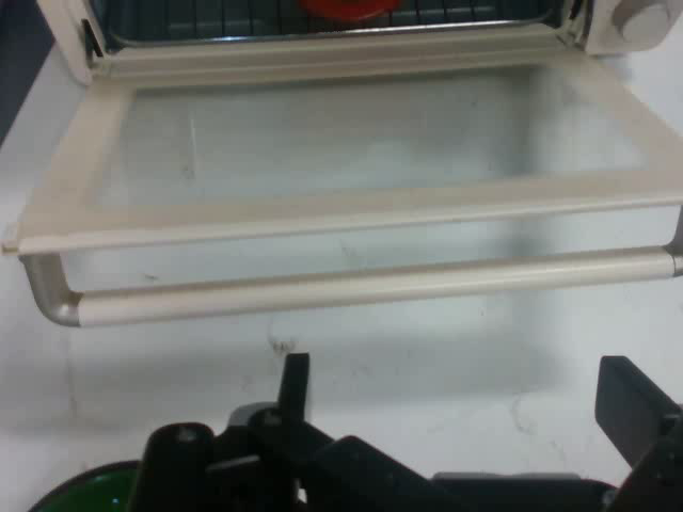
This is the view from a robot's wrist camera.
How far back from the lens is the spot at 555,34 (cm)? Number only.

51

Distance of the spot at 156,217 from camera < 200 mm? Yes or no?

no

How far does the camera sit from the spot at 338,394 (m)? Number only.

0.43

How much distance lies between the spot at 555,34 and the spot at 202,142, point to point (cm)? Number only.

29

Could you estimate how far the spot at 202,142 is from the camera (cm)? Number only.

51

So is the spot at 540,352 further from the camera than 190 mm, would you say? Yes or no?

yes

